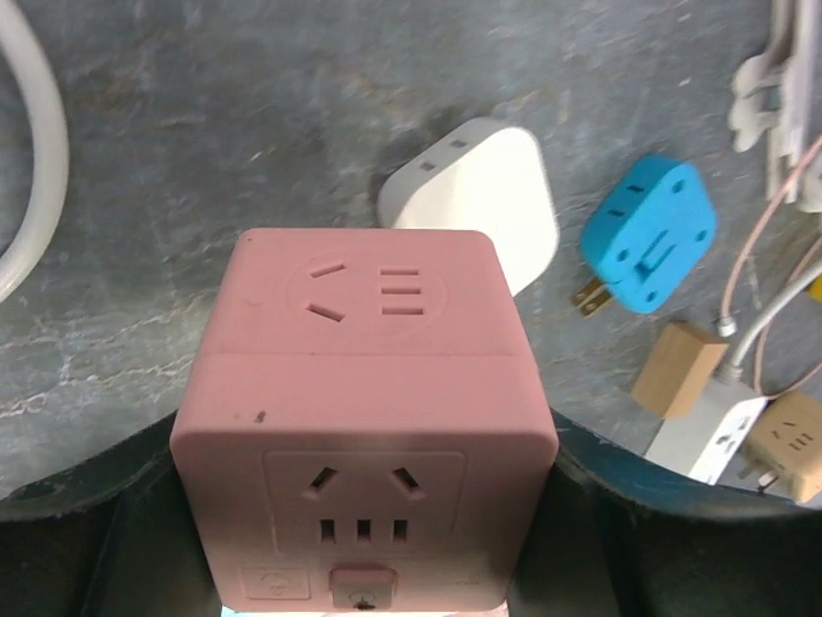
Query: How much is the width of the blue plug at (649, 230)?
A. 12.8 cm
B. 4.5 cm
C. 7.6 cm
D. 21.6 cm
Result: C.
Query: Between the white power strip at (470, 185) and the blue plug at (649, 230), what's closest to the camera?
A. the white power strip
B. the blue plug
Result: A.
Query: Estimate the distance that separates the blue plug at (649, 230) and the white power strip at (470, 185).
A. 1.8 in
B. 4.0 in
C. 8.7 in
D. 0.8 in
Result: B.
